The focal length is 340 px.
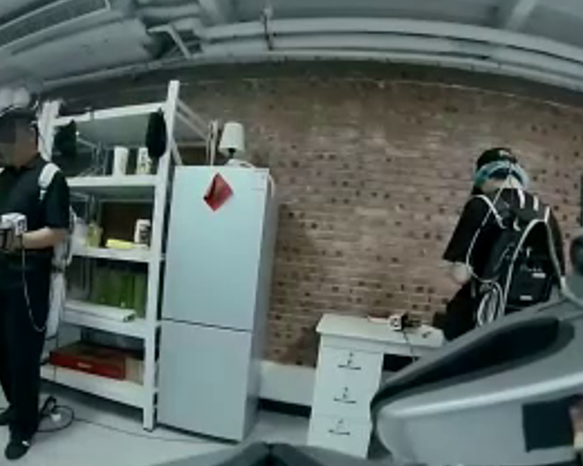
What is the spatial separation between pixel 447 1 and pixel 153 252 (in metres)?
2.447

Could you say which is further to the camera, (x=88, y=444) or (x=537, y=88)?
(x=537, y=88)

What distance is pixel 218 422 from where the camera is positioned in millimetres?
1591

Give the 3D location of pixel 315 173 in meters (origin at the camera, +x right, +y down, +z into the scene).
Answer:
(0.158, -0.398, 2.260)

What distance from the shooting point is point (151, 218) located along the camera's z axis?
2.333 metres

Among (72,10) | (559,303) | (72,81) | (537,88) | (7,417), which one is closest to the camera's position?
(559,303)

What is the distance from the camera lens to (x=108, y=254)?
5.750 ft

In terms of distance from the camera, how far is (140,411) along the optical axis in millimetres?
1797

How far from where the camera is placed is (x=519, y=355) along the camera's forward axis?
0.141 m

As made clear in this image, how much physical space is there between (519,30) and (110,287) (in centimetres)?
330.6

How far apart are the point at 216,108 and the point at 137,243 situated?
3.912 ft

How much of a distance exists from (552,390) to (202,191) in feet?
5.659

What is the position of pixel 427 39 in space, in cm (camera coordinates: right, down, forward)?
(84.2, -120.5, 193.0)

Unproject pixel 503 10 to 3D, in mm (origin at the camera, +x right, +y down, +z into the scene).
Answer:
(1392, -1481, 1880)

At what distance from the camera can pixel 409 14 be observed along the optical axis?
2194 mm

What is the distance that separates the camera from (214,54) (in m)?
2.200

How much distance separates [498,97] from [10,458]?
3.544 meters

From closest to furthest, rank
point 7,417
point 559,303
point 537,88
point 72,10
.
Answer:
point 559,303, point 7,417, point 72,10, point 537,88

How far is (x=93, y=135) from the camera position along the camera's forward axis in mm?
2100

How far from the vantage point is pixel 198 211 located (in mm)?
1702

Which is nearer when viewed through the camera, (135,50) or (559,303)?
(559,303)

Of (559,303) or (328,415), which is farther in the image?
(328,415)

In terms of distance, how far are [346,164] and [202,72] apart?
1304 millimetres
